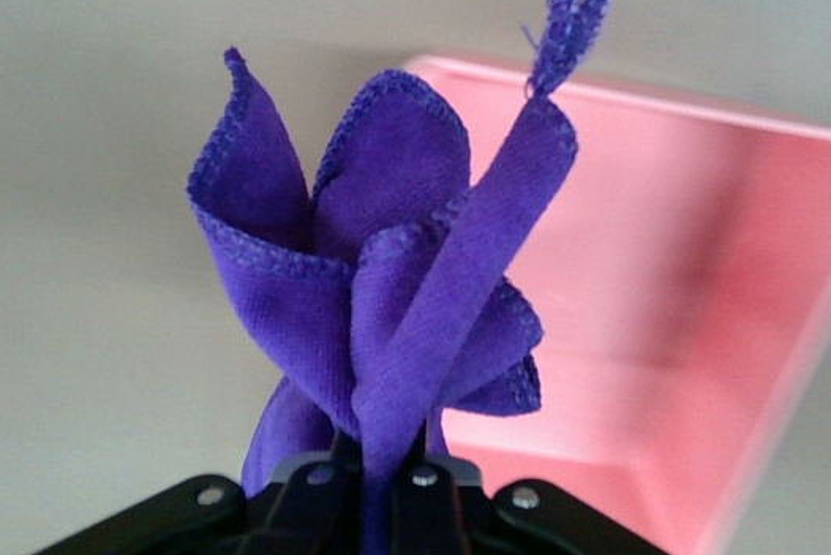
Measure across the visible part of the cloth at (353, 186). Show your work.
Real size ≈ 8.2 cm
Edges: (201, 156), (535, 222)
Size in the image = √((535 - 201)² + (222 - 156)²) = 340 px
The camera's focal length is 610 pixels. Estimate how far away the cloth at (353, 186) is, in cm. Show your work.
Distance from the camera = focal length · real size / size in the image = 610 · 8.2 / 340 = 14.7 cm
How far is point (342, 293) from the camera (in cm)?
15.0
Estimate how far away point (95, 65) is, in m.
0.376
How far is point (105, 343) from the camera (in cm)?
45.7
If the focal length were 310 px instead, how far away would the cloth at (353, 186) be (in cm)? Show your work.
Distance from the camera = focal length · real size / size in the image = 310 · 8.2 / 340 = 7.5 cm
